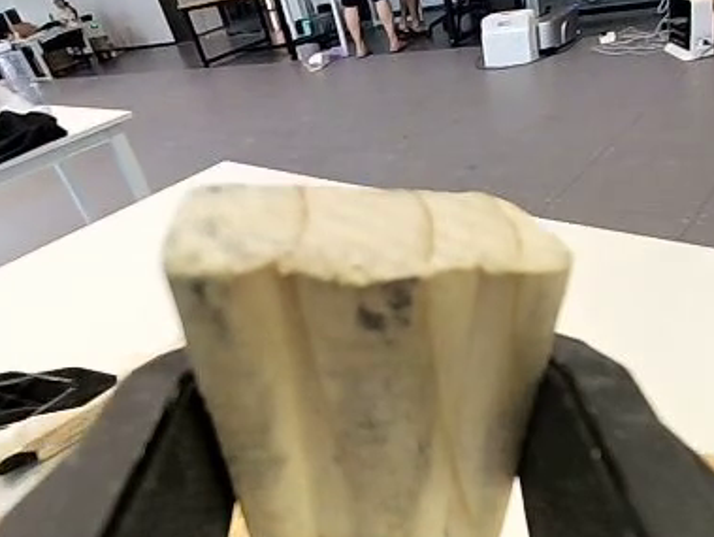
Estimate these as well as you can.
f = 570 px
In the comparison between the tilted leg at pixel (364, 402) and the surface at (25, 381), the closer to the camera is the tilted leg at pixel (364, 402).
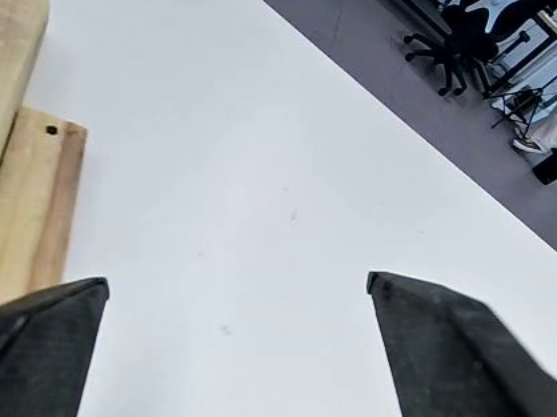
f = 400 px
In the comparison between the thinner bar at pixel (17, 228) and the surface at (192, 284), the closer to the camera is the thinner bar at pixel (17, 228).
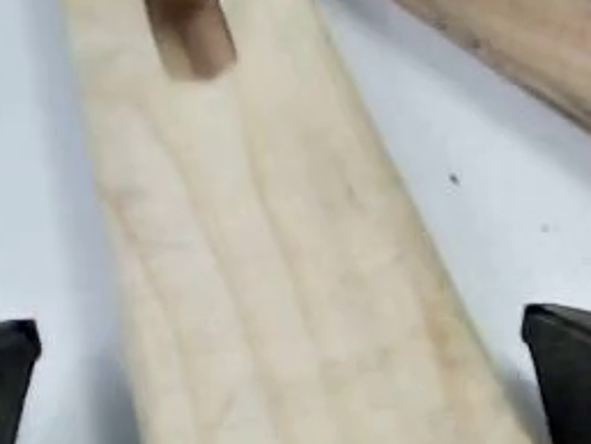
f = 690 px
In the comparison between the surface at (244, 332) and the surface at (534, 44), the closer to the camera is the surface at (244, 332).
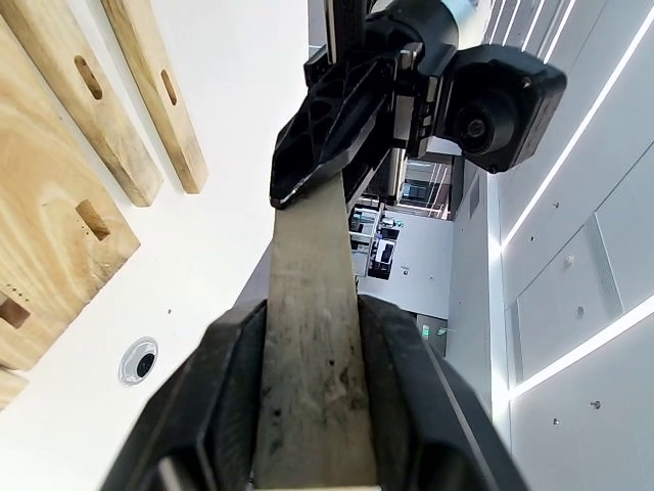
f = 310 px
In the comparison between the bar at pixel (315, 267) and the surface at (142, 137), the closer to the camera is the bar at pixel (315, 267).
